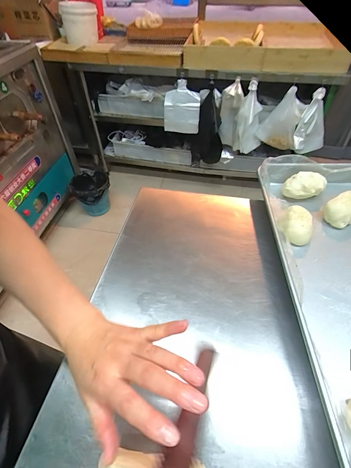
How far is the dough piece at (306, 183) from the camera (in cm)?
56.5
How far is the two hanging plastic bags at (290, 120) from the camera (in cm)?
142.9
